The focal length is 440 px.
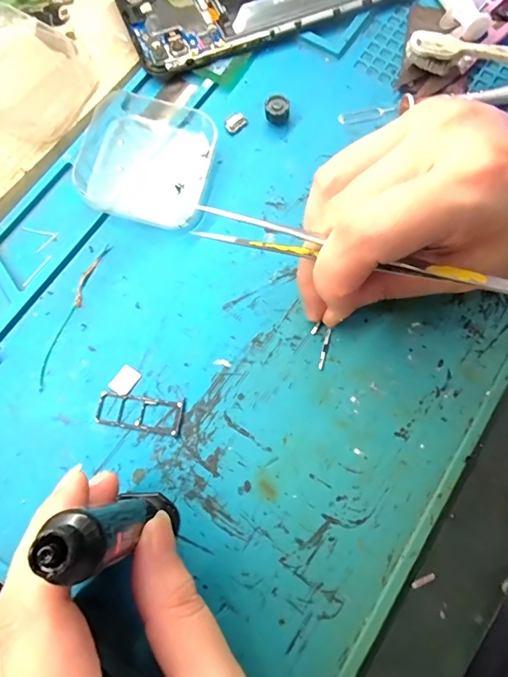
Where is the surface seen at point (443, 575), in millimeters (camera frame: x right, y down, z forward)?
(79, 99, 182)

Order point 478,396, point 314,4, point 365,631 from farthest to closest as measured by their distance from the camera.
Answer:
1. point 314,4
2. point 478,396
3. point 365,631

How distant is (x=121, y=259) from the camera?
219 mm

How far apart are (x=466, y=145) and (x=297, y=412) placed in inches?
4.83

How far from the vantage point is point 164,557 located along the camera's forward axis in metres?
0.15

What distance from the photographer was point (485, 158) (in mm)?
139

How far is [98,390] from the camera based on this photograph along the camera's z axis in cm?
20.2

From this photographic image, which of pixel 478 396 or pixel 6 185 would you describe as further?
pixel 6 185

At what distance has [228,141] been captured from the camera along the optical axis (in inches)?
9.34

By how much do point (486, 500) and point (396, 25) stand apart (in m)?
0.27

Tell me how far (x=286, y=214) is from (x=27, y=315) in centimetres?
13.8

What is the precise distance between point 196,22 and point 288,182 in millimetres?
109

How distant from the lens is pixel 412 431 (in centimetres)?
19.5

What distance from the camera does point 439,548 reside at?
0.18 metres

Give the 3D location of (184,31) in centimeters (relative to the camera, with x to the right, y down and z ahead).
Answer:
(-3.9, -17.2, 24.4)

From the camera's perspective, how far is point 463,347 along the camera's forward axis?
0.673ft

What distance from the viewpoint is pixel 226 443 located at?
7.66 inches

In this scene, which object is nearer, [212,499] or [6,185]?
[212,499]

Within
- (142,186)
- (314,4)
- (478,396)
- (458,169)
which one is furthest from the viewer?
(314,4)

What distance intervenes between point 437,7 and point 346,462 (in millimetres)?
263

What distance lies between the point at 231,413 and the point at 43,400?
0.09 m

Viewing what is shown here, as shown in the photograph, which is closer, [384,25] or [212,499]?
[212,499]

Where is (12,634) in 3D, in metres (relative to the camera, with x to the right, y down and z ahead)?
(-0.061, 0.075, 0.110)
